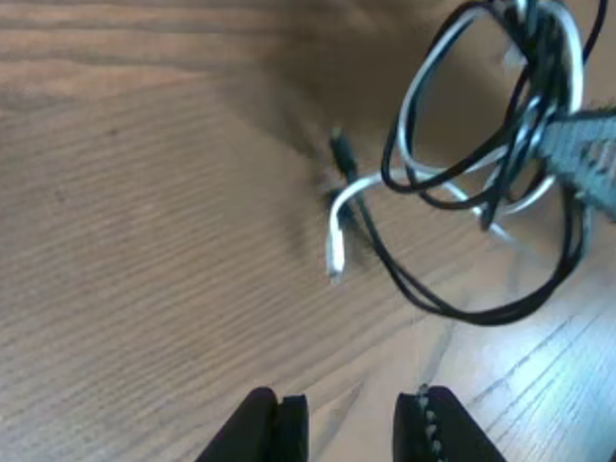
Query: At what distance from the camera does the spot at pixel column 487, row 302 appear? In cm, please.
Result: 43.3 centimeters
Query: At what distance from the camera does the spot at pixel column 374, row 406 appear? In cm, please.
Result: 34.7 centimeters
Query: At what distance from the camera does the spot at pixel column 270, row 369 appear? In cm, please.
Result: 31.0 centimeters
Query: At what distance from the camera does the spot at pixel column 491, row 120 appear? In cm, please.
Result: 48.8 centimeters
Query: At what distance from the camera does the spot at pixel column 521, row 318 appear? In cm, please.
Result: 45.2 centimeters
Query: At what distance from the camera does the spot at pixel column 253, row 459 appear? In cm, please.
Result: 7.5 centimeters
